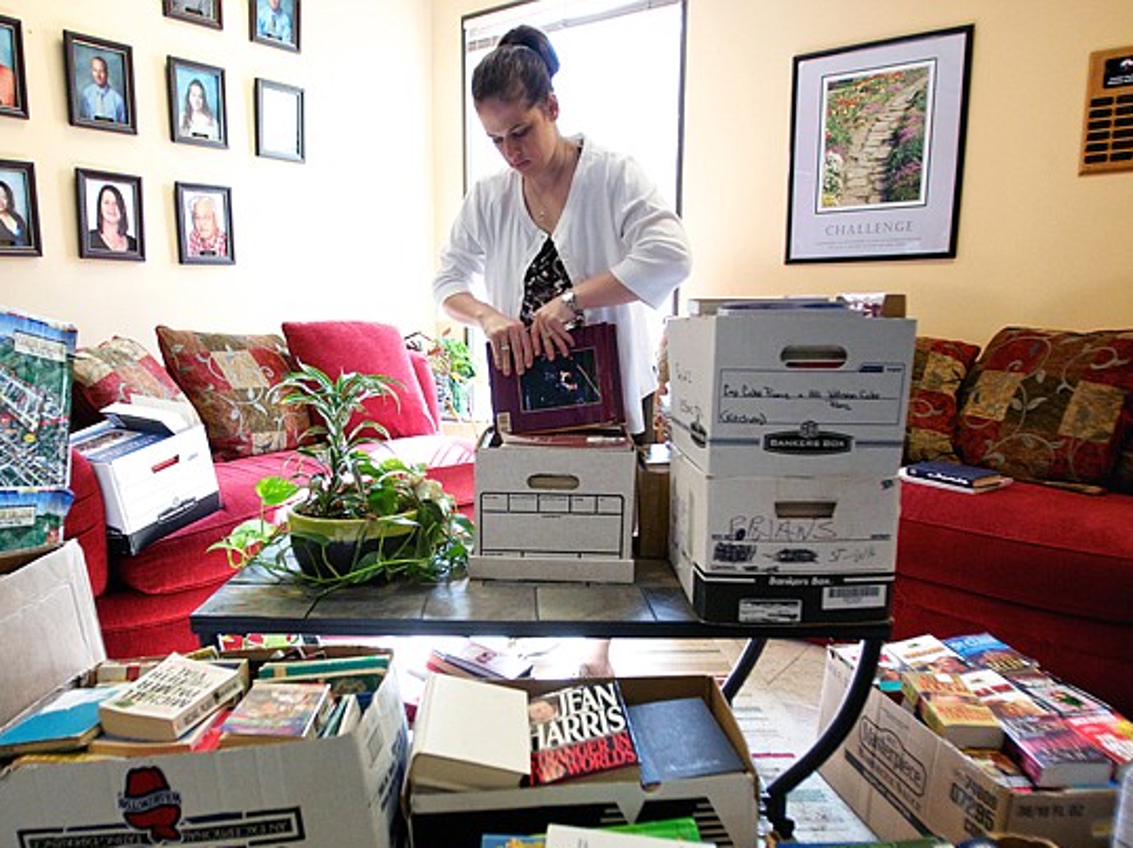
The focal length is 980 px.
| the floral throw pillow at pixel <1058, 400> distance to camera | 2.534 m. |
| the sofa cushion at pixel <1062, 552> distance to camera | 2.138 m. |
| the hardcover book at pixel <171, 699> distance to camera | 1.174 m. |
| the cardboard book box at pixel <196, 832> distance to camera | 1.136 m. |
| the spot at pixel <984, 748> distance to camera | 1.542 m. |
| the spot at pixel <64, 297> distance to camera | 2.877 m. |
